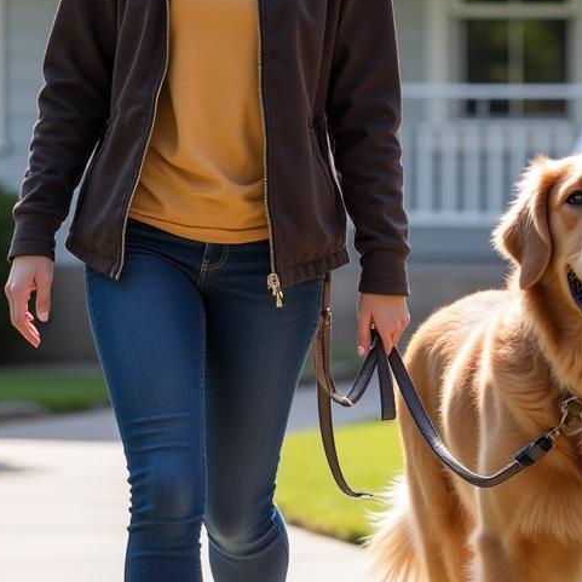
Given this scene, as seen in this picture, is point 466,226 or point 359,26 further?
point 466,226

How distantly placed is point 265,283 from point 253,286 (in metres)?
0.03

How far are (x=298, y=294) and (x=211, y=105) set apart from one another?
0.44 m

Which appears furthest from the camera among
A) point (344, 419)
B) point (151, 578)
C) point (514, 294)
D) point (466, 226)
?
point (466, 226)

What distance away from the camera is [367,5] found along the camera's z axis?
4.27 metres

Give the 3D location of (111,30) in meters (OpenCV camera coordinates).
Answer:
(-0.38, -0.55, 4.18)

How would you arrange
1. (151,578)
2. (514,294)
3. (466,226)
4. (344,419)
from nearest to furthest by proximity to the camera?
(151,578) → (514,294) → (344,419) → (466,226)

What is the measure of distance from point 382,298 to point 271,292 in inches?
12.2

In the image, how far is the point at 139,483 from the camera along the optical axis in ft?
12.9

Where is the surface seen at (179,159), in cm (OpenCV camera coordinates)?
(-23, -27, 406)

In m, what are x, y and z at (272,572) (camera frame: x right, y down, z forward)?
(-0.04, 0.60, 4.25)

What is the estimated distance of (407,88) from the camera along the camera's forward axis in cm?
1609

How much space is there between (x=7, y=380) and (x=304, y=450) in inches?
185

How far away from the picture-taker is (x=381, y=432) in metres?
11.1

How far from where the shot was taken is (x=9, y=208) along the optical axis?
15443 millimetres

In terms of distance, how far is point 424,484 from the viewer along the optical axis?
488cm

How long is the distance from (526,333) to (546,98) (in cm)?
1220

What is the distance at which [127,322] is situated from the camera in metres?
3.99

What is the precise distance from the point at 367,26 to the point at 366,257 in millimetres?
499

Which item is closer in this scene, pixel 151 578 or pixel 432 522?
pixel 151 578

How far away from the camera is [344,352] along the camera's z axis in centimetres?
1522

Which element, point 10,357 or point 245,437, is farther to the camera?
point 10,357

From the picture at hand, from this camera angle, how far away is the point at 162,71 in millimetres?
4034
